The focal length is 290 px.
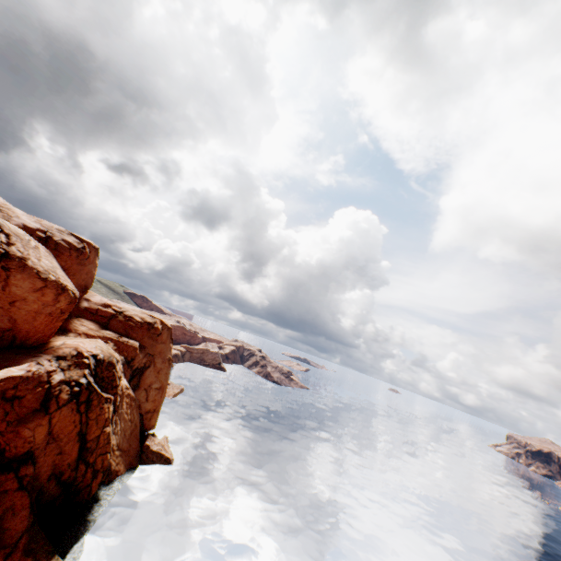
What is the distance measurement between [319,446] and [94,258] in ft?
225

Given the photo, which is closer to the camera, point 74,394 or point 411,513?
point 74,394

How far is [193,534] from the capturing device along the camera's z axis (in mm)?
34330

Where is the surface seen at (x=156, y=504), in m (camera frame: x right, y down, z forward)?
(-15.45, 27.85, 37.03)

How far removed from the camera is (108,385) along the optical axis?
3565 centimetres

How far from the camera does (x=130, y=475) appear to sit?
4057 centimetres

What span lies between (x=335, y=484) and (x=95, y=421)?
48338 mm

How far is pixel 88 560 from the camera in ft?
89.4

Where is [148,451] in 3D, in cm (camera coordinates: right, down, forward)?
(-1983, 2583, 4478)

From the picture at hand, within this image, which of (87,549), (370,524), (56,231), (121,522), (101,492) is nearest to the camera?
(87,549)

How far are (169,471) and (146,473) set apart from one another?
12.3 ft

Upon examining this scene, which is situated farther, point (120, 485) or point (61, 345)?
point (120, 485)

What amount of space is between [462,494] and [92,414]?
9354 centimetres

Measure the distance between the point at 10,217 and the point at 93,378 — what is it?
21900 mm

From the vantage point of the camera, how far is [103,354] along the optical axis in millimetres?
36081

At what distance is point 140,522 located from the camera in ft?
110

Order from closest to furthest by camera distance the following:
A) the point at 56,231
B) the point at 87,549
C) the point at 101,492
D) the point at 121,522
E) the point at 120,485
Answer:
the point at 87,549 → the point at 121,522 → the point at 101,492 → the point at 120,485 → the point at 56,231

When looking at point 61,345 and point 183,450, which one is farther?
point 183,450

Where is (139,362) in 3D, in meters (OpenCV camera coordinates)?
(-23.65, 13.79, 49.77)

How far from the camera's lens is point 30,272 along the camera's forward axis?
32.1 meters

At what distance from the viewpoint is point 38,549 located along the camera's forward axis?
24491 mm

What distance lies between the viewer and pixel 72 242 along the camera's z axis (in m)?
41.4

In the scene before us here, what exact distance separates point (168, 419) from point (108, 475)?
25572 millimetres
